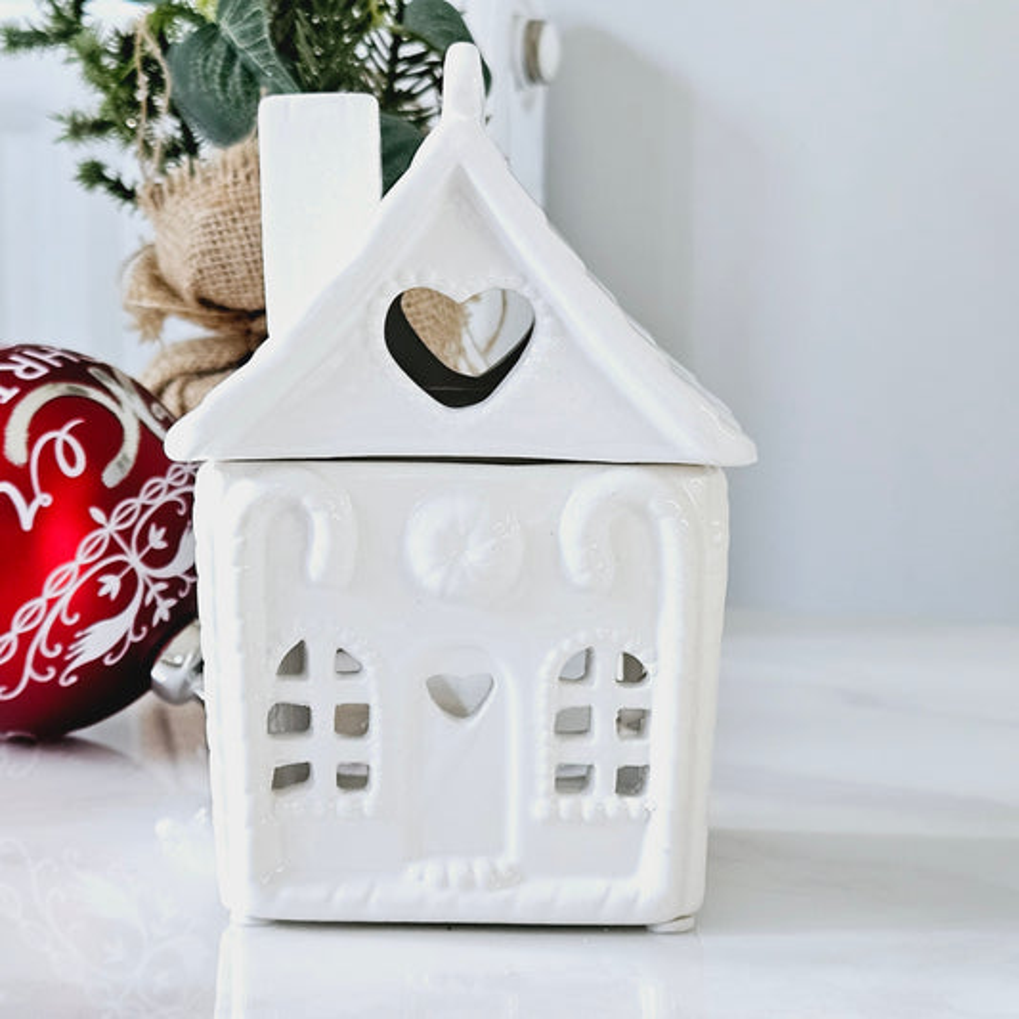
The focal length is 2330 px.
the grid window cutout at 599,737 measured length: 2.7 cm
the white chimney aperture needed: 2.2 cm
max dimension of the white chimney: 4.5 cm
